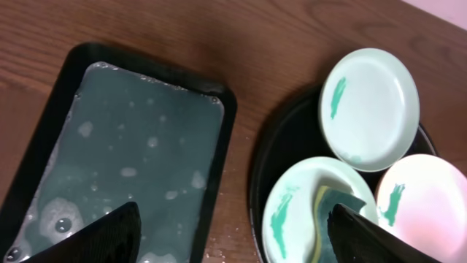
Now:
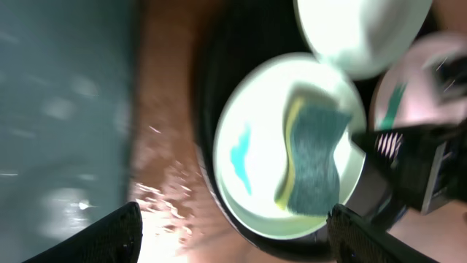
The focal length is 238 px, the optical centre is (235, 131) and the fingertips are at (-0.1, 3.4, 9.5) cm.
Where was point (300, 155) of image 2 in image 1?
[325, 228]
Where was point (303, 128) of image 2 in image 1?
[327, 206]
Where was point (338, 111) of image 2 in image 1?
[354, 196]
